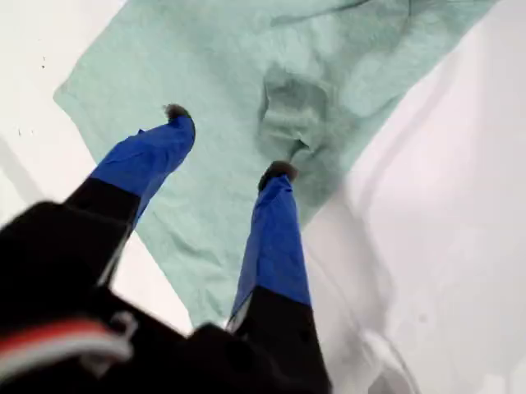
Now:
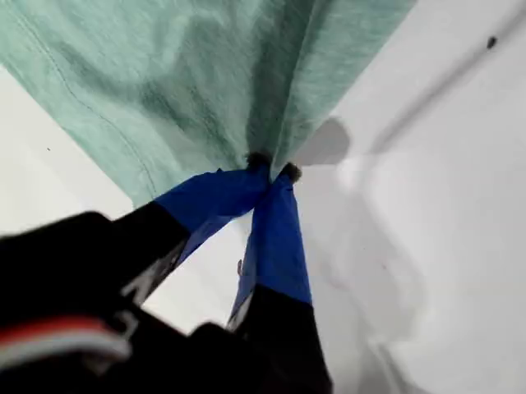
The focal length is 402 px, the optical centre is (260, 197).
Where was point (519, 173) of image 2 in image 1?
[402, 202]
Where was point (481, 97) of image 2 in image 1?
[376, 168]
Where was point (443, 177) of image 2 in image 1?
[370, 209]
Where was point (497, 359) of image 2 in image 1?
[429, 330]
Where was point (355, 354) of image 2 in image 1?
[346, 347]
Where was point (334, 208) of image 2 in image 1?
[322, 234]
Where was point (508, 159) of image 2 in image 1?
[395, 196]
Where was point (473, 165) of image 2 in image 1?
[381, 200]
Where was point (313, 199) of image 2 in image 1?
[311, 230]
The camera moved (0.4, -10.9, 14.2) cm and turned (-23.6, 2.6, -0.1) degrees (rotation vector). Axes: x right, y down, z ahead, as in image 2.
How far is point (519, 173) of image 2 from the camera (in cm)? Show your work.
Match in image 1: (402, 202)
Lens distortion: small
Corrected for the turn = (402, 202) rotated by (23.6, -2.6, 0.1) degrees = (393, 29)
Shift in y = 29 − 173 = -144 px
Pixels from centre = 29 − 197 = -168 px
Depth = (focal length × move down − pixels from centre × move ahead) ÷ shift = (402 × (-10.9) − (-168) × 14.2) ÷ (-144) = (-4381.8 − (-2385.6)) ÷ (-144) = -1996.2 ÷ (-144) = 13.9 cm
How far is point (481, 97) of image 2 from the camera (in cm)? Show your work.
Match in image 1: (376, 168)
Lens distortion: small
Corrected for the turn = (376, 168) rotated by (23.6, -2.6, 0.1) degrees = (370, -12)
Shift in x = 370 − 481 = -111 px
Pixels from centre = 370 − 260 = 110 px
Depth = (focal length × move right − pixels from centre × move ahead) ÷ shift = (402 × 0.4 − 110 × 14.2) ÷ (-111) = (160.8 − 1562) ÷ (-111) = -1401.2 ÷ (-111) = 12.6 cm
